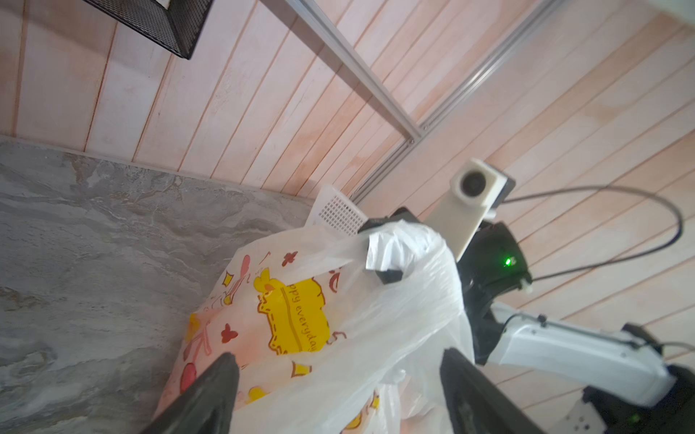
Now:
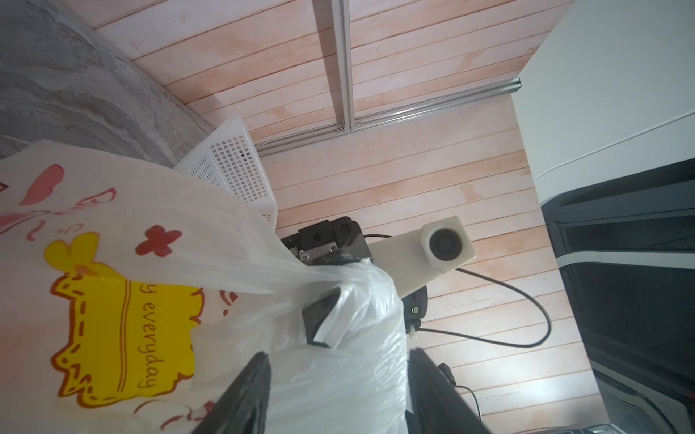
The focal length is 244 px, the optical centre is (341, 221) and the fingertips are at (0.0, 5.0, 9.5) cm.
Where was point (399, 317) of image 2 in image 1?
[440, 249]
